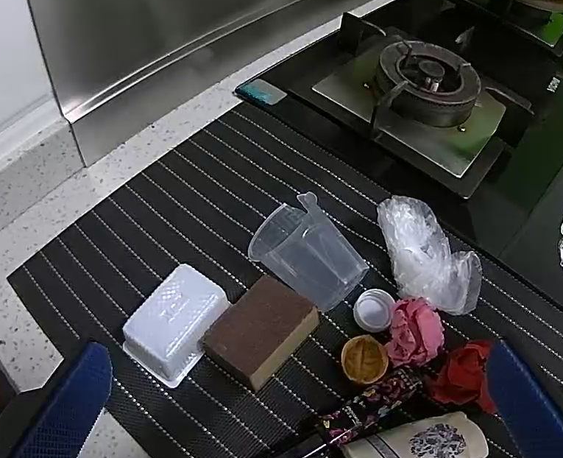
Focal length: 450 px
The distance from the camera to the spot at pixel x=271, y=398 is 11.6in.
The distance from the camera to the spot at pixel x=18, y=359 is 11.7in.
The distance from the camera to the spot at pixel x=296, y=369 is 12.2in.
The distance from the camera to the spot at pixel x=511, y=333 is 13.0in.
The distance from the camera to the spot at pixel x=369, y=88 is 18.8in.
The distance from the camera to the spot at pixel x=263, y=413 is 11.4in.
